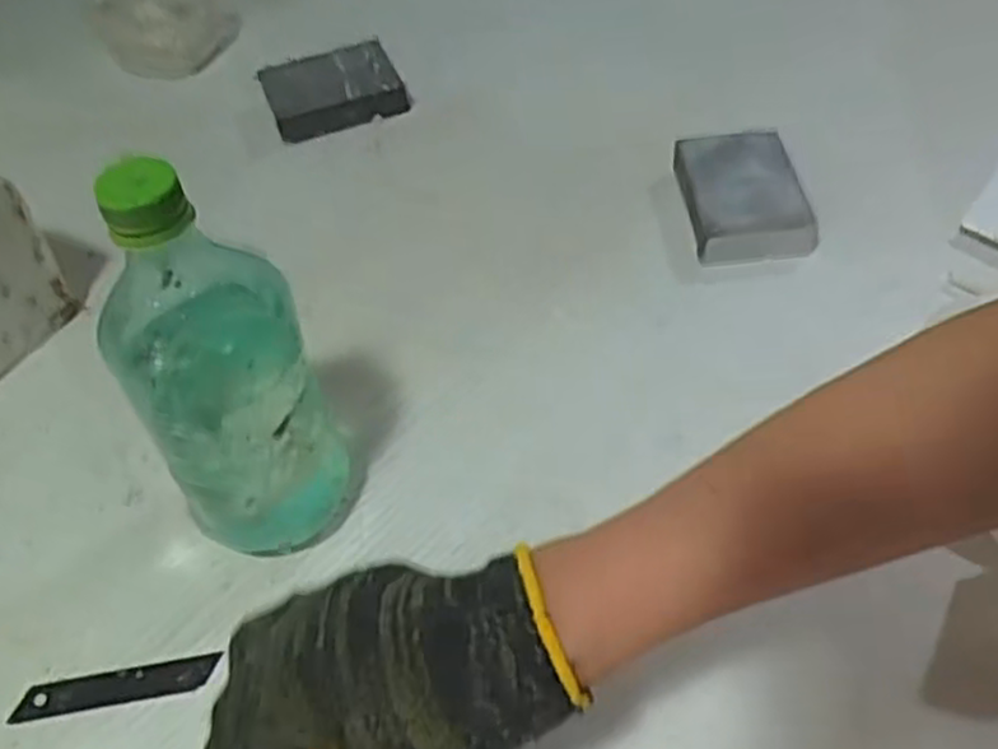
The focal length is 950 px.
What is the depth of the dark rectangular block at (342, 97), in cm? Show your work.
Edges: (270, 108), (397, 73)
Real size ≈ 10.1 cm
Size in pixels = √((397 − 270)² + (108 − 73)²) = 132 px
Depth = focal length × real size ÷ size in pixels = 950 × 10.1 ÷ 132 = 72.7 cm
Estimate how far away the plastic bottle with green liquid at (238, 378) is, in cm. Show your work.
Edges: (112, 163), (306, 547)
Real size ≈ 18.9 cm
Size in pixels = √((306 − 112)² + (547 − 163)²) = 430 px
Depth = focal length × real size ÷ size in pixels = 950 × 18.9 ÷ 430 = 41.8 cm
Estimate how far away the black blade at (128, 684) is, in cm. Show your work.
Edges: (16, 706), (213, 669)
Real size ≈ 9.3 cm
Size in pixels = √((213 − 16)² + (706 − 669)²) = 200 px
Depth = focal length × real size ÷ size in pixels = 950 × 9.3 ÷ 200 = 44.2 cm
